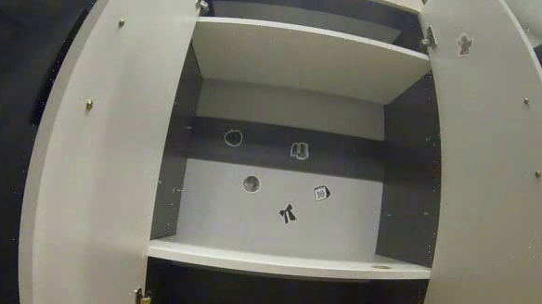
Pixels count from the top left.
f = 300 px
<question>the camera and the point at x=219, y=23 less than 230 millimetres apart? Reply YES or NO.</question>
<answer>NO</answer>
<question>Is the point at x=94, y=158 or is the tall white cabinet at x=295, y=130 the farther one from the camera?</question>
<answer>the tall white cabinet at x=295, y=130</answer>
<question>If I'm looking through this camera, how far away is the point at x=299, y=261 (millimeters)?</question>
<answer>438 millimetres</answer>
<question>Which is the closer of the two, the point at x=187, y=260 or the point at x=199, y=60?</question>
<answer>the point at x=187, y=260</answer>
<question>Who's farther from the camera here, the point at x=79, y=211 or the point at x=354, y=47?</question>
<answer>the point at x=354, y=47</answer>
